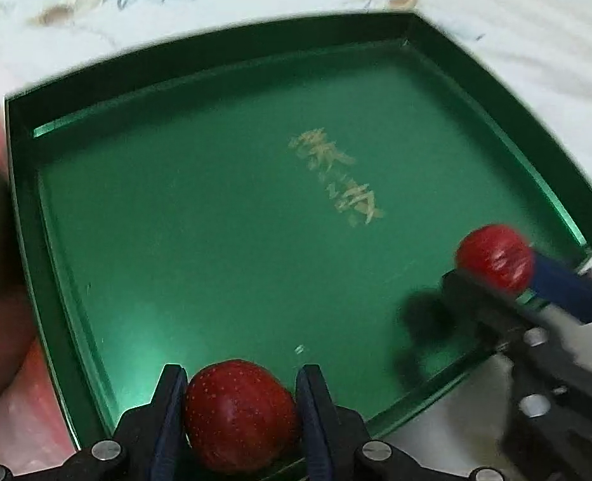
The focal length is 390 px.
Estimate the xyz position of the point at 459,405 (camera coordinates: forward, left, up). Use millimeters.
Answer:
(142, -70, -66)

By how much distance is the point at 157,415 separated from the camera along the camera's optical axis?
0.278 feet

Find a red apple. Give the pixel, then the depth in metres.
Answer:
[239, 415], 0.099 metres

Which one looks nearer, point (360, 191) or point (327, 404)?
point (327, 404)

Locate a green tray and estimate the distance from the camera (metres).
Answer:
(210,241), 0.166 metres

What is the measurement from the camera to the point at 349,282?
167mm

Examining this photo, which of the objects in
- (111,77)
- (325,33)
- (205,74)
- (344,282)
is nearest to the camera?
(344,282)

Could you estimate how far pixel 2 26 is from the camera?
243 millimetres

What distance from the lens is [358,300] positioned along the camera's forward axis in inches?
6.43

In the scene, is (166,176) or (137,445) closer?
(137,445)

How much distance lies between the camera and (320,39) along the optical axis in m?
0.249

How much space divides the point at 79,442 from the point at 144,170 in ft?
0.429

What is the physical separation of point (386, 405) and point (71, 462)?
0.387 feet

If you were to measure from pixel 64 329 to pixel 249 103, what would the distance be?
157 millimetres

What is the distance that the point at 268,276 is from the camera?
0.530ft

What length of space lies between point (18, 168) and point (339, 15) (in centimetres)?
22.3

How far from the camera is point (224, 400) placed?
4.00 inches

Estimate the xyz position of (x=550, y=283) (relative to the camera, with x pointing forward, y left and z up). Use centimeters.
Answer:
(13.6, -10.7, -1.5)

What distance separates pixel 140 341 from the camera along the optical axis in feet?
0.453
